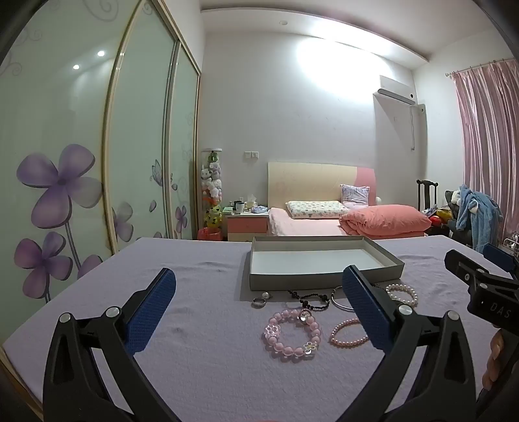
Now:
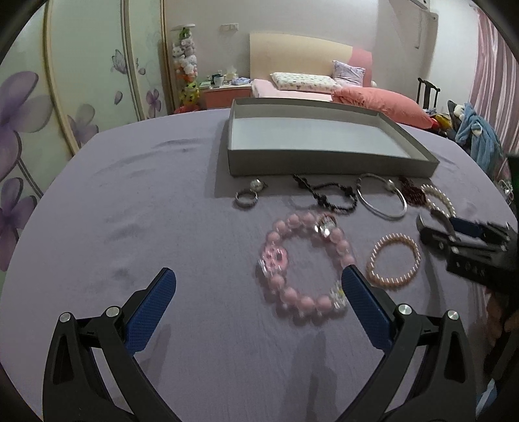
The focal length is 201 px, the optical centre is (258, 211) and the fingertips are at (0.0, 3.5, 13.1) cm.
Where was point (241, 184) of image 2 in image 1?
[256, 294]
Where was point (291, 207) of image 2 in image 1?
[285, 307]
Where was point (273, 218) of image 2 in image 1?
[273, 312]
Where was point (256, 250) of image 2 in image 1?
[262, 328]
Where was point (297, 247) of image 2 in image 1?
[287, 327]
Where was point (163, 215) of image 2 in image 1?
[206, 307]
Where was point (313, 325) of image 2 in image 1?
[292, 363]
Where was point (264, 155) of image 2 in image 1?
[271, 278]
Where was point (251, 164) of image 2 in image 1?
[264, 283]
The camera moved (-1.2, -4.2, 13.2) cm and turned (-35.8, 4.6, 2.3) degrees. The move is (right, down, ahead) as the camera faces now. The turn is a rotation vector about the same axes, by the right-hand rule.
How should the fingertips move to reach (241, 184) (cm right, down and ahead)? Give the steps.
Same point in image 1: (256, 294)
Lens distortion: too large to triangulate
Depth ≈ 20.9 cm
Right of the camera = (x - centre x) × depth / focal length = (241 - 258) × 20.9 / 201 = -1.8 cm
Down from the camera = (y - centre y) × depth / focal length = (184 - 211) × 20.9 / 201 = -2.8 cm
Offset = (right, down, depth) - fingertips = (-1.8, -2.8, 20.9) - (0.0, 3.5, 13.1) = (-1.8, -6.3, 7.8) cm
Is that point where the fingertips would close? no
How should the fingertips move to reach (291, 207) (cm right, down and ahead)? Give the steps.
Same point in image 1: (285, 307)
Lens distortion: too large to triangulate
Depth ≈ 18.7 cm
Right of the camera = (x - centre x) × depth / focal length = (291 - 258) × 18.7 / 201 = 3.1 cm
Down from the camera = (y - centre y) × depth / focal length = (207 - 211) × 18.7 / 201 = -0.4 cm
Offset = (right, down, depth) - fingertips = (3.1, -0.4, 18.7) - (0.0, 3.5, 13.1) = (3.1, -3.9, 5.6) cm
Is that point where the fingertips would close? no
